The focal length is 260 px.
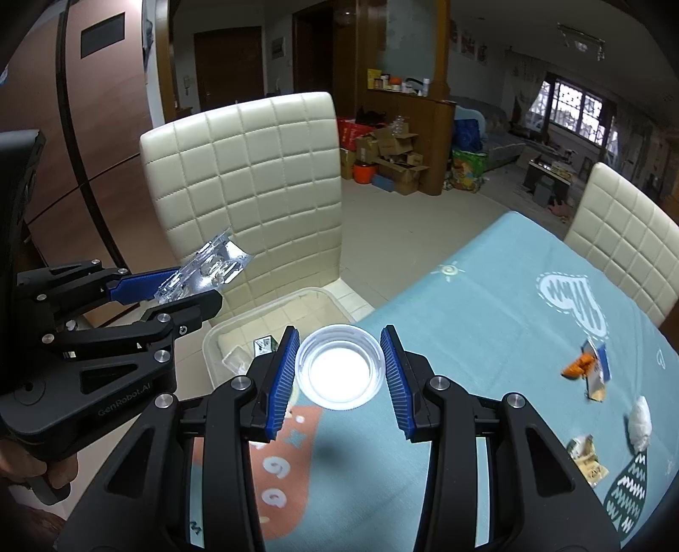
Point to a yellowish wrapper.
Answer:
[588,461]

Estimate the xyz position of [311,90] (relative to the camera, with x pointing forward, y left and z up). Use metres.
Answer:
(2.889, 0.370, 2.441)

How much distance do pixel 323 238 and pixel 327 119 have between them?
0.282 m

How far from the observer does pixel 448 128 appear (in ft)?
5.867

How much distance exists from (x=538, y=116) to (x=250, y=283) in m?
6.095

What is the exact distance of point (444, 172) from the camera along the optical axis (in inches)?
81.99

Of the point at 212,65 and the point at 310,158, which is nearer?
the point at 310,158

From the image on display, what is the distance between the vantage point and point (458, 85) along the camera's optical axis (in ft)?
9.410

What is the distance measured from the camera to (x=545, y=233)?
426mm

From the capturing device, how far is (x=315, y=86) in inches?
112.74

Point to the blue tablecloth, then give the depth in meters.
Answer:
[467, 323], 0.276 meters

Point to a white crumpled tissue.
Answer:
(641, 423)

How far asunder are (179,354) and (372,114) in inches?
92.08

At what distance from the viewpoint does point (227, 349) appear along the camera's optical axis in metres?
0.458

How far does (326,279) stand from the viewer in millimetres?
735

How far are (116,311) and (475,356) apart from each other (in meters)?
1.707

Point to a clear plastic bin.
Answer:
(272, 314)

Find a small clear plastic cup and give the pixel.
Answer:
(340, 367)

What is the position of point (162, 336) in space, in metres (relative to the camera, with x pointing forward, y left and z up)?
(0.093, 0.077, -0.028)

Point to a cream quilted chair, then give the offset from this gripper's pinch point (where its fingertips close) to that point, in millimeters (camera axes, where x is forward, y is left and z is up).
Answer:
[251, 183], offset (334, 170, 207)

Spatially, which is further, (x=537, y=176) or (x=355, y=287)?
(x=537, y=176)

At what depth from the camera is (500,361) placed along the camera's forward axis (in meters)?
0.234
